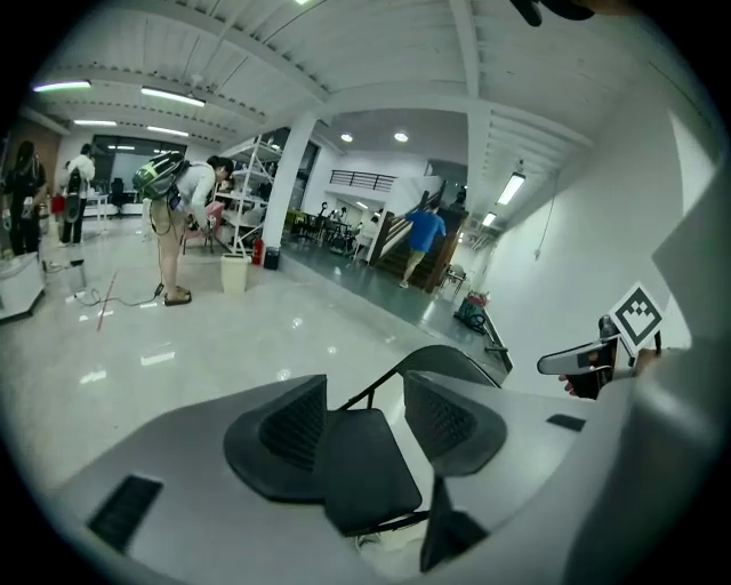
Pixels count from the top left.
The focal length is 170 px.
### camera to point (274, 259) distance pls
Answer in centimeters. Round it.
About 255 cm.

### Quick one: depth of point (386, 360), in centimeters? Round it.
About 150 cm from the camera.

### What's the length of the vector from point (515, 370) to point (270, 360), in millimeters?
Best guess: 2074 mm.

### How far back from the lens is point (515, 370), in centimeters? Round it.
Around 123 cm.

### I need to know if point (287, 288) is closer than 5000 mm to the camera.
Yes.

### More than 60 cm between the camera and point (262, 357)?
Yes.

